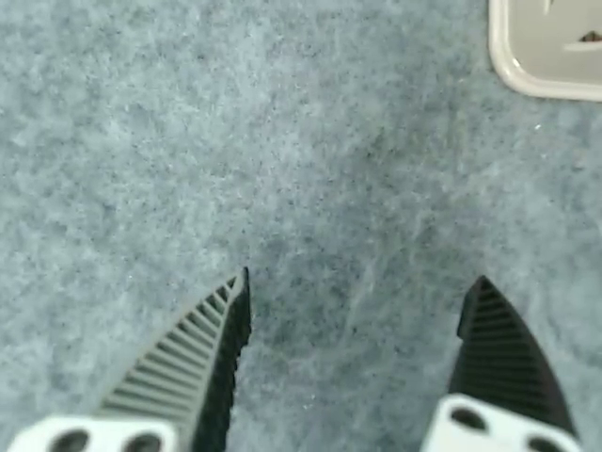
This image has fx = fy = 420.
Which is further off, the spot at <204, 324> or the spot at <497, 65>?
the spot at <497, 65>
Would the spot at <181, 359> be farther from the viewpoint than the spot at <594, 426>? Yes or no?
no
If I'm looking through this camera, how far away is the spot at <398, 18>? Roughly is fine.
163 millimeters
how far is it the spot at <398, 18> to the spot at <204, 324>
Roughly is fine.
134 millimeters
